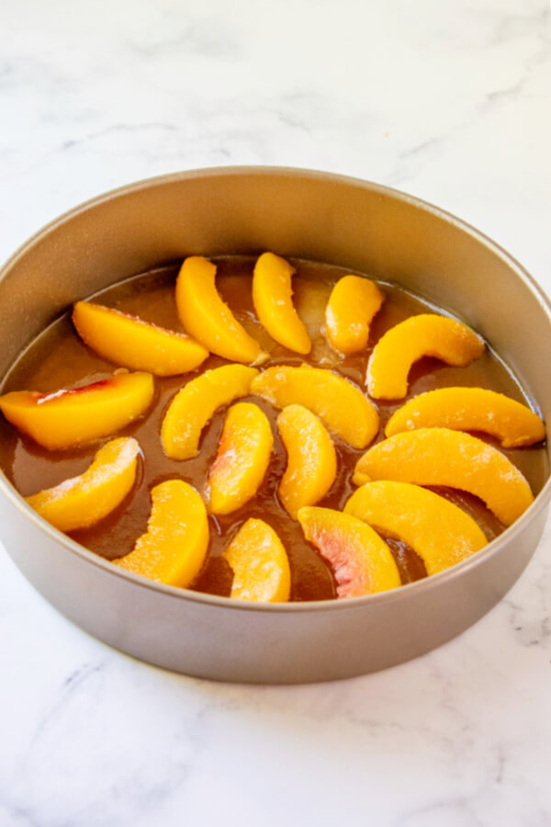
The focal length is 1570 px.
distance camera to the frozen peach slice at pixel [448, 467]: 59.1 centimeters
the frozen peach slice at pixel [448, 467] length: 6.2 centimeters
